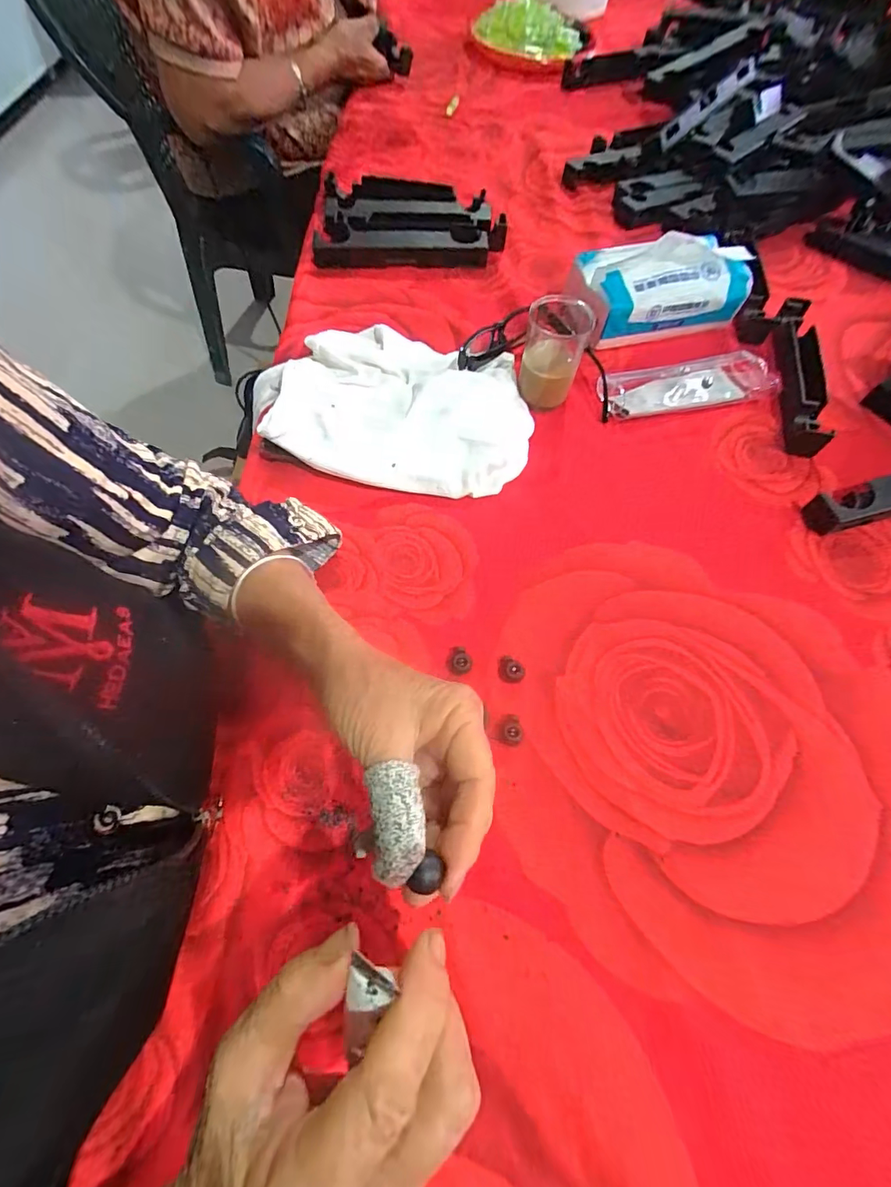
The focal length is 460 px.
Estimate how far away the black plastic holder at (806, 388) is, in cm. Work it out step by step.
Edges: (788, 299), (810, 458)
Physical span ≈ 15.5 cm
Span in pixels = √((810 - 788)² + (458 - 299)²) = 161 px
Distance = focal length · physical span / span in pixels = 460 · 15.5 / 161 = 44.3 cm
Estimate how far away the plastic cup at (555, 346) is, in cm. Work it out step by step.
Edges: (565, 295), (545, 411)
Physical span ≈ 10.7 cm
Span in pixels = √((565 - 545)² + (411 - 295)²) = 118 px
Distance = focal length · physical span / span in pixels = 460 · 10.7 / 118 = 41.7 cm
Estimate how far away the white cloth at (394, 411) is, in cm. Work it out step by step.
Edges: (257, 377), (530, 442)
Physical span ≈ 25.3 cm
Span in pixels = √((530 - 257)² + (442 - 377)²) = 281 px
Distance = focal length · physical span / span in pixels = 460 · 25.3 / 281 = 41.4 cm
